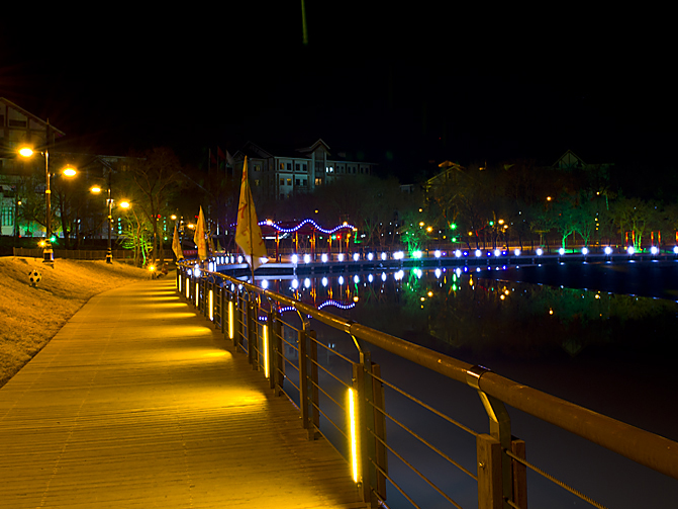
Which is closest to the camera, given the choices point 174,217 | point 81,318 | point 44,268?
point 81,318

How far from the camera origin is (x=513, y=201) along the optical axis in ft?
257

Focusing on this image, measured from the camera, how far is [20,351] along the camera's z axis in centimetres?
1086

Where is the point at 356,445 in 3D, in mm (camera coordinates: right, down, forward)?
(102, 1152, 4115)

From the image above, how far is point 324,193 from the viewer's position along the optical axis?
7426 centimetres

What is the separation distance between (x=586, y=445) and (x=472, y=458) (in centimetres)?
191

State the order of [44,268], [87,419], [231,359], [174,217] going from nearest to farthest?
[87,419]
[231,359]
[44,268]
[174,217]

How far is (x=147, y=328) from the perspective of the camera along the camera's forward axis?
13.7 metres

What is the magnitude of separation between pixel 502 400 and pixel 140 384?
21.6 feet

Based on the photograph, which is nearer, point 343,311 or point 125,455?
point 125,455

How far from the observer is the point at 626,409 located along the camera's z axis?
41.6 ft

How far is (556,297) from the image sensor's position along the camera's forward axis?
117 feet

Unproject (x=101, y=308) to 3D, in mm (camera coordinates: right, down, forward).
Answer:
(-6632, 1492, 18641)

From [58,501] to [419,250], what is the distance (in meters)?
72.6

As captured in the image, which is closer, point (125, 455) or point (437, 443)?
point (125, 455)

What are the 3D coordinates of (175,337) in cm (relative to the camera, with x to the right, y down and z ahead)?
(-299, 151, 1224)

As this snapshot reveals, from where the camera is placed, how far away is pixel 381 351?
638 inches

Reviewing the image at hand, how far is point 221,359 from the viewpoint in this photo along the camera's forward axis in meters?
9.69

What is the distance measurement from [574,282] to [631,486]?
134 ft

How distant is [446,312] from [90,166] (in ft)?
113

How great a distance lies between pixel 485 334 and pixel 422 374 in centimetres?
767

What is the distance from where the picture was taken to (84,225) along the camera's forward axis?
5874 cm

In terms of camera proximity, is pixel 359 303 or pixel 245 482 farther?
pixel 359 303
